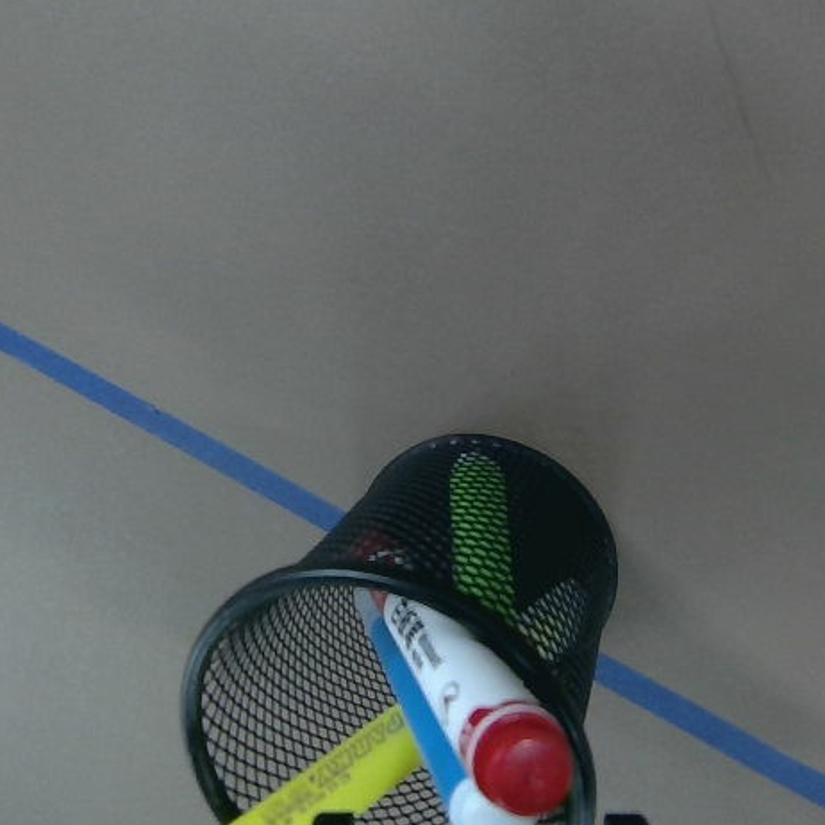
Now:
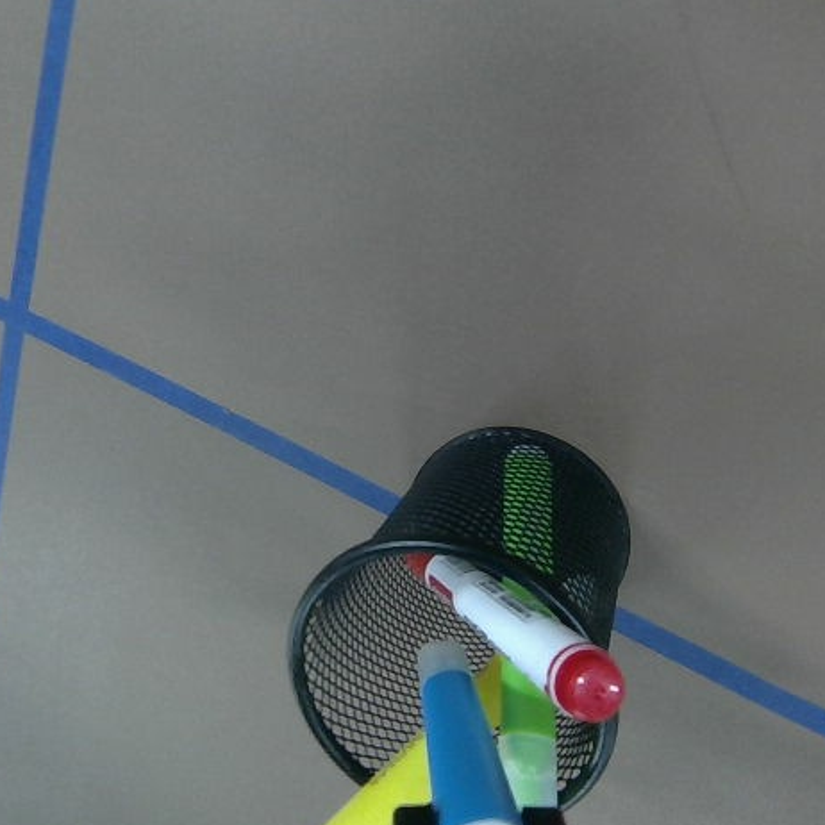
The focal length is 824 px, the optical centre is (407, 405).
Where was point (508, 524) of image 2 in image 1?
[455, 550]
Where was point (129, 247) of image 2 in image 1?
[44, 212]
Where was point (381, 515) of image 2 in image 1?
[321, 532]
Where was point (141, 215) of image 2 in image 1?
[59, 174]
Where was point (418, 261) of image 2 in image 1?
[376, 234]
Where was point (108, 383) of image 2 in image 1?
[19, 371]
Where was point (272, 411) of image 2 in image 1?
[204, 409]
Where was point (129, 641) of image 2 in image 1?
[40, 671]
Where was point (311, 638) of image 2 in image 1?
[214, 687]
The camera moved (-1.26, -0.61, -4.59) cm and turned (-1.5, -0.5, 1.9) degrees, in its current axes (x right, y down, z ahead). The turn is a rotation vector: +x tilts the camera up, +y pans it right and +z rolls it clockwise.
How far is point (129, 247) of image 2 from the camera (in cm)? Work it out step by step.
In image 1: (44, 212)
Lens distortion: small
Without the rotation = (44, 212) rotated by (1.5, 0.5, -1.9) degrees = (44, 202)
Disparity in x = 44 − 129 = -85 px
Pixels from centre = 44 − 407 = -363 px
Depth = (focal length × move right − pixels from centre × move ahead) / disparity = (824 × (-1.26) − (-363) × (-4.59)) / (-85) = (-1038.24 − 1666.17) / (-85) = -2704.41 / (-85) = 31.8 cm
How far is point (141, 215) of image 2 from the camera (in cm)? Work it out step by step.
In image 1: (59, 174)
Lens distortion: small
Without the rotation = (59, 174) rotated by (1.5, 0.5, -1.9) degrees = (57, 163)
Disparity in x = 57 − 141 = -84 px
Pixels from centre = 57 − 407 = -350 px
Depth = (focal length × move right − pixels from centre × move ahead) / disparity = (824 × (-1.26) − (-350) × (-4.59)) / (-84) = (-1038.24 − 1606.5) / (-84) = -2644.74 / (-84) = 31.5 cm
